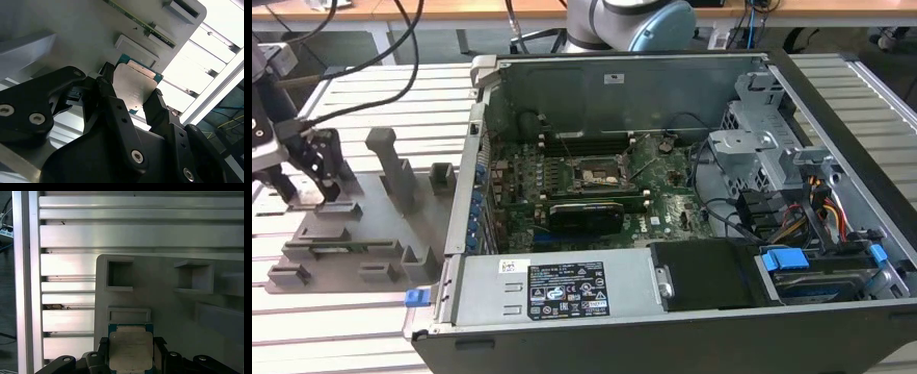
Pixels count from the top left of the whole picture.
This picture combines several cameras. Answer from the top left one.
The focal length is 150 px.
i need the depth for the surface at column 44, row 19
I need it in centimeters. About 17.6cm.
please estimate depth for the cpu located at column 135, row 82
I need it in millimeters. Approximately 143mm.
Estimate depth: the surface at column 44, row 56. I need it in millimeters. It's about 195mm away.
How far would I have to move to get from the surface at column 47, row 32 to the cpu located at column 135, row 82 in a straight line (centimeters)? approx 12.3cm
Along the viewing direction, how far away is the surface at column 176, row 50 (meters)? I'd estimate 0.192m.
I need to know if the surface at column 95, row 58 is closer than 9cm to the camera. no
